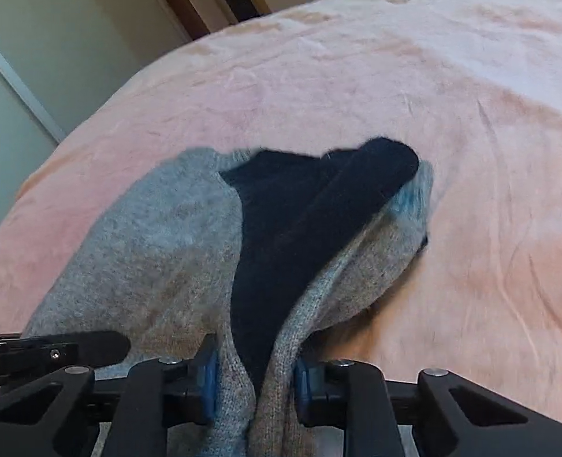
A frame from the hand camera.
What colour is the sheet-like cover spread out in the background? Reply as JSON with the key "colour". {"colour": "pink"}
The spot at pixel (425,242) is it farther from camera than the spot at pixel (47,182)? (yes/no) no
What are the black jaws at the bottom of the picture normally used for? They are used for gripping and holding things.
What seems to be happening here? A gripper seems to be picking up or moving a piece of fabric, perhaps a garment, over a bed or similar covered surface.
